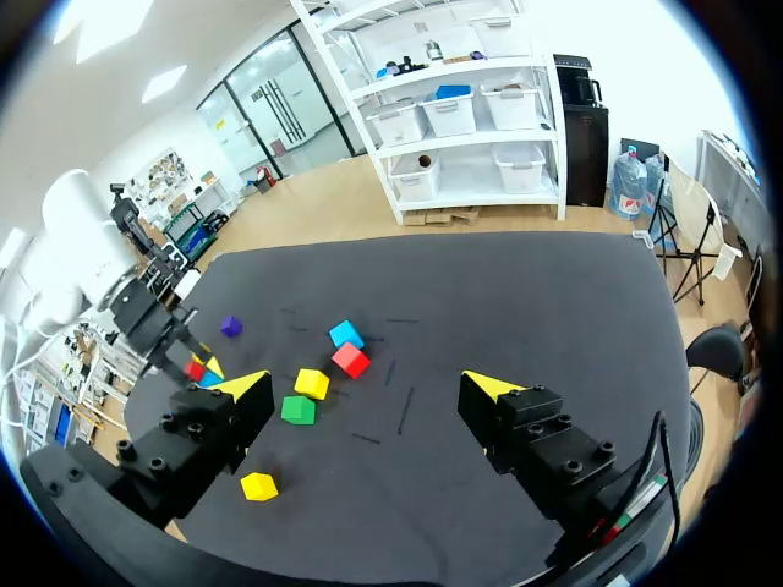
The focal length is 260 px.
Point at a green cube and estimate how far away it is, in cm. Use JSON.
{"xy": [297, 406], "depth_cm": 27.8}
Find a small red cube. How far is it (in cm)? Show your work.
Location: (349, 357)
Edges: (340, 348), (362, 371)
Apparent size = √((362 − 340)² + (371 − 348)²) = 32 px
True size ≈ 3.9 cm
Depth = focal length × true size / apparent size = 260 × 3.9 / 32 = 31.7 cm
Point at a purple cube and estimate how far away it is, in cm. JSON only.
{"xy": [233, 327], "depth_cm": 45.5}
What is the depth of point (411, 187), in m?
1.543
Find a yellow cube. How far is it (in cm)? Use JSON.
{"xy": [311, 384], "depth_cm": 29.5}
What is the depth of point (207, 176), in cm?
360.6
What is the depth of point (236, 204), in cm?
415.1
